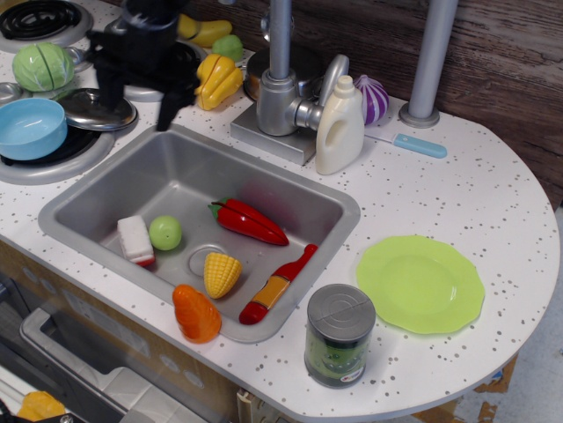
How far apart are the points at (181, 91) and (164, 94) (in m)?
0.015
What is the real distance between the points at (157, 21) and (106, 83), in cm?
8.8
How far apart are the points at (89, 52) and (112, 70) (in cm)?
2.4
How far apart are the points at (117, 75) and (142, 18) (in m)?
0.076
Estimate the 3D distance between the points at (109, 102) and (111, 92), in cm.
1.0
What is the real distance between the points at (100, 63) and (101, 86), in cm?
2.5
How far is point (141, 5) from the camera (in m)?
0.397
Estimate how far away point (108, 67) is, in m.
0.452
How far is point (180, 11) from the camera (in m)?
0.406
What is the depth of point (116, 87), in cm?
49.0
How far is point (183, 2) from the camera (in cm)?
40.2
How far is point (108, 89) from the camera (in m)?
0.470
